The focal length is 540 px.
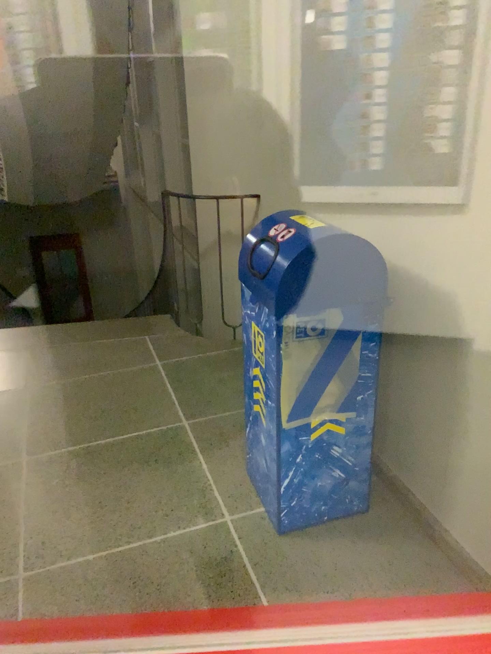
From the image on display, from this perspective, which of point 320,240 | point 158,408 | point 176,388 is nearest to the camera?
point 176,388

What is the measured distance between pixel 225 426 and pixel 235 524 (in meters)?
1.01

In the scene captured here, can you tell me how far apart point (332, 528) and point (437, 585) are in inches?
15.1

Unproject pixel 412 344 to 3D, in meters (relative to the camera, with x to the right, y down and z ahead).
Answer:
(0.59, 0.09, 1.92)

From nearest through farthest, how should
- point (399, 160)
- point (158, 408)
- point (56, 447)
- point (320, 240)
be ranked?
point (158, 408) < point (320, 240) < point (399, 160) < point (56, 447)

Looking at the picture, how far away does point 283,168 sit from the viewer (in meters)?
0.86

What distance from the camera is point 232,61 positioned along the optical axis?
321 centimetres

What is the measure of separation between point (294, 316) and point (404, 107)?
762 millimetres

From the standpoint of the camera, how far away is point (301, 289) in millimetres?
1115

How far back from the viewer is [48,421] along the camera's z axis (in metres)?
2.60

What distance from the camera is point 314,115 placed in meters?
2.31

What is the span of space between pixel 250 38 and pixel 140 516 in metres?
2.49

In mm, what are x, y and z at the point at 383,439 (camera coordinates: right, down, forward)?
(546, 470, 2137)

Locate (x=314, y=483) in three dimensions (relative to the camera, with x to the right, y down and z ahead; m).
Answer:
(0.25, 0.57, 1.91)

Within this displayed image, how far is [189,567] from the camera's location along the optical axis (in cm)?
175

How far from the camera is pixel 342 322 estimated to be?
5.58ft

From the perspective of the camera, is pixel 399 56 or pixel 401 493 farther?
pixel 401 493

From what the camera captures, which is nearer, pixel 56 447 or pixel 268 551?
pixel 268 551

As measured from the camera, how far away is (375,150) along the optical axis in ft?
6.32

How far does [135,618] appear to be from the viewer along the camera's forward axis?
48 cm

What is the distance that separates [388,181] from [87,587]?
1.67 metres

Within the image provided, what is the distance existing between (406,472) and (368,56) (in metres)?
1.51

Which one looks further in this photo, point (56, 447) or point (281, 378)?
point (56, 447)
